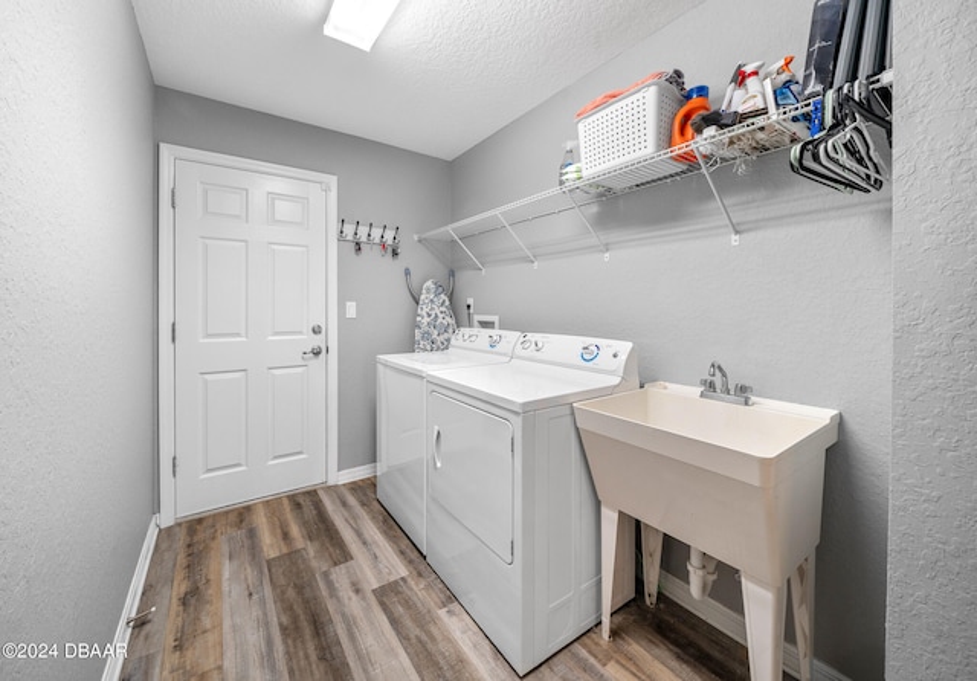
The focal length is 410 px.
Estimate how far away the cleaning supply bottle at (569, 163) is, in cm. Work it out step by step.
Endpoints: (570, 140), (570, 184)
Physical span ≈ 21.2 cm
Span in the image = 184 - 140 = 44 px
Distance = focal length · physical span / span in the image = 410 · 21.2 / 44 = 197.5 cm
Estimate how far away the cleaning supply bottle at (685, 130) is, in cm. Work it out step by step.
Endpoints: (700, 85), (679, 161)
Physical span ≈ 28.8 cm
Span in the image = √((700 - 679)² + (161 - 85)²) = 79 px
Distance = focal length · physical span / span in the image = 410 · 28.8 / 79 = 149.5 cm
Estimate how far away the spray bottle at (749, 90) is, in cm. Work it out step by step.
Endpoints: (747, 63), (749, 112)
Physical span ≈ 15.4 cm
Span in the image = √((749 - 747)² + (112 - 63)²) = 49 px
Distance = focal length · physical span / span in the image = 410 · 15.4 / 49 = 128.9 cm
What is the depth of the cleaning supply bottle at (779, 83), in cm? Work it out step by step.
Endpoints: (784, 57), (784, 107)
Physical span ≈ 15.0 cm
Span in the image = 107 - 57 = 50 px
Distance = focal length · physical span / span in the image = 410 · 15.0 / 50 = 123.0 cm
